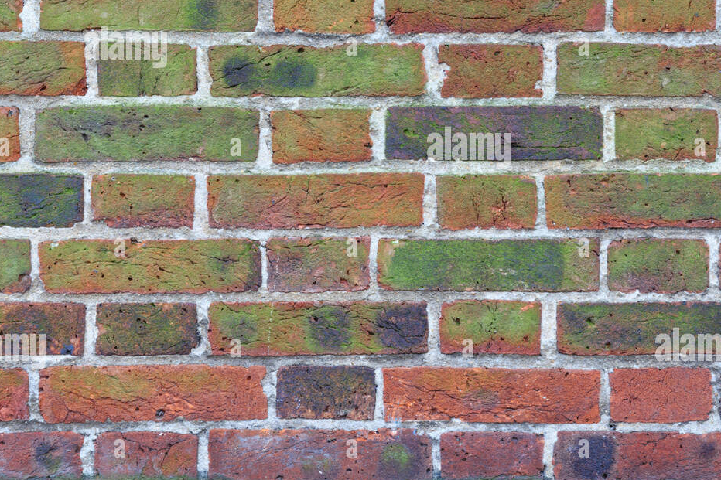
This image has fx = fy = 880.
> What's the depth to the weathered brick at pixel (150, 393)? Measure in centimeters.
Roughly 87.3 cm.
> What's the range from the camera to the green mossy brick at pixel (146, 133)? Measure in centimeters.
Roughly 86.2 cm.
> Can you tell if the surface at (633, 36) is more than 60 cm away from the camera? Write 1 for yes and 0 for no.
1
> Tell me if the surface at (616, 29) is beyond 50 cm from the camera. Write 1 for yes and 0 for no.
1
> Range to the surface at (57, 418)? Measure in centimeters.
Roughly 87.1 cm.
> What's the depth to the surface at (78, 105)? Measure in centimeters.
Roughly 86.1 cm.
